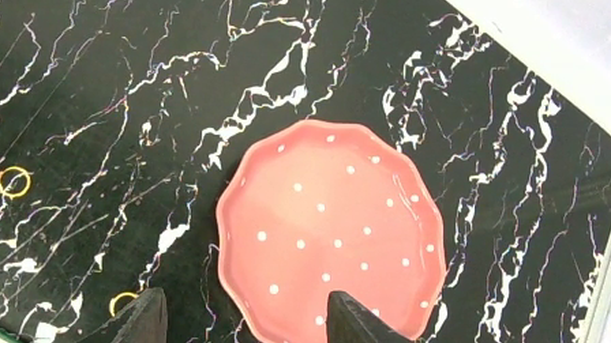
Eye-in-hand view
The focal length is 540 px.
### Is the pink dotted plate at (322, 211) to the gripper's left or to its right?
A. left
B. right
B

### Tell me how much farther the gripper must advance to line up with the pink dotted plate at (322, 211).
A. 8 inches
B. 15 inches
A

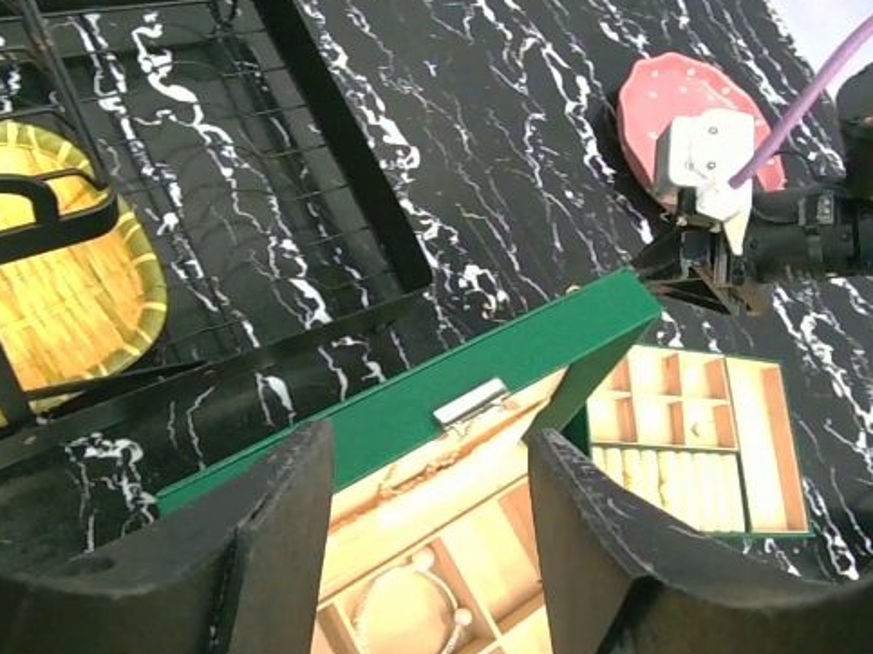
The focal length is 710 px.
### Is the yellow woven dish at (76, 311) to the gripper's left or to its right?
A. right
B. left
B

### Tell me how much farther the gripper must advance to line up with the yellow woven dish at (76, 311).
A. 5 inches
B. 3 inches
C. 8 inches
D. 2 inches
C

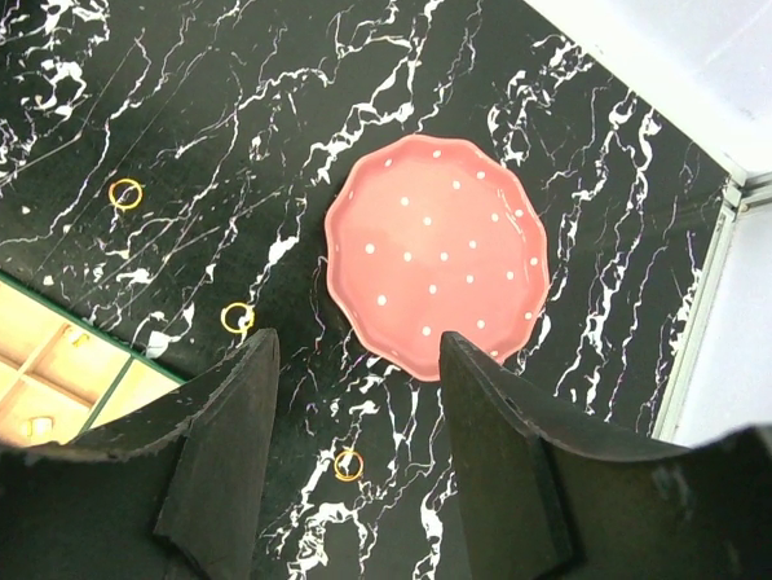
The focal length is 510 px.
### Is the pink dotted plate at (433, 227) to the gripper's left or to its right?
A. left
B. right
B

### Tell me how much farther the gripper must advance to line up with the pink dotted plate at (433, 227).
A. 32 inches
B. 16 inches
C. 9 inches
D. 4 inches
C

